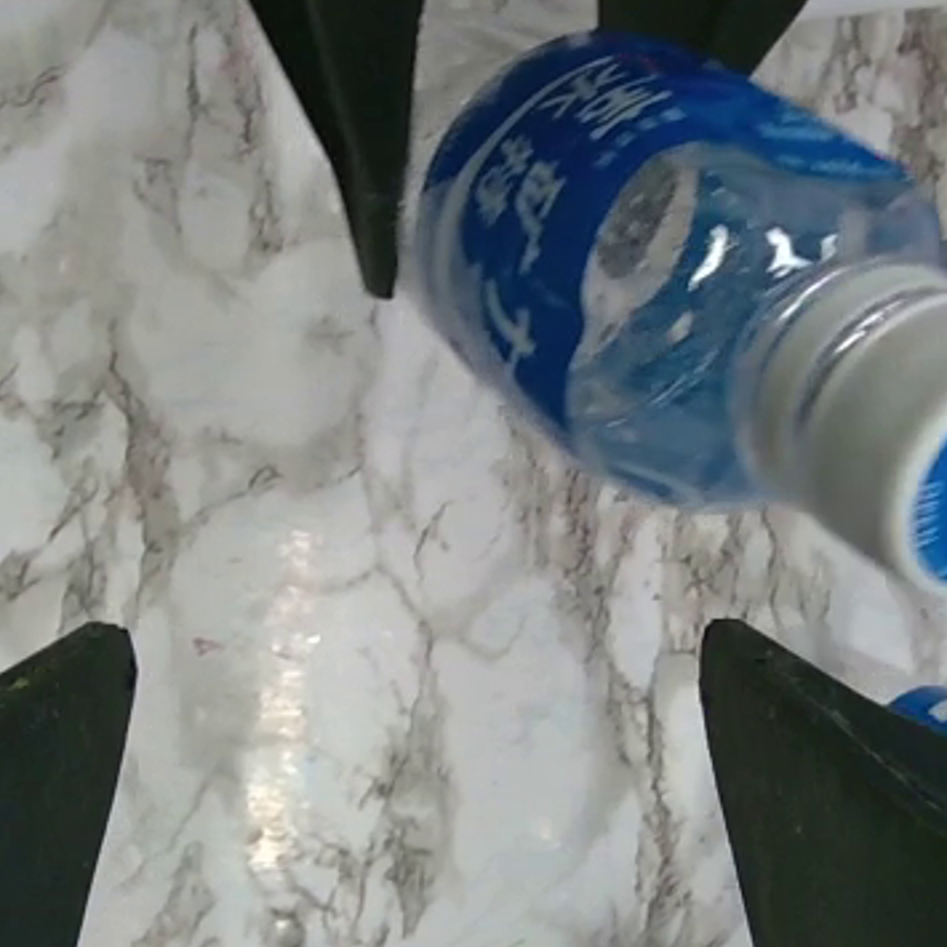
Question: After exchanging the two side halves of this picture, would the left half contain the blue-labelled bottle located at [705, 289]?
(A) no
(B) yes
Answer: B

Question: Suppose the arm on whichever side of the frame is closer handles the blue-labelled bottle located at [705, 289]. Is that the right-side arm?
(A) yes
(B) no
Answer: A

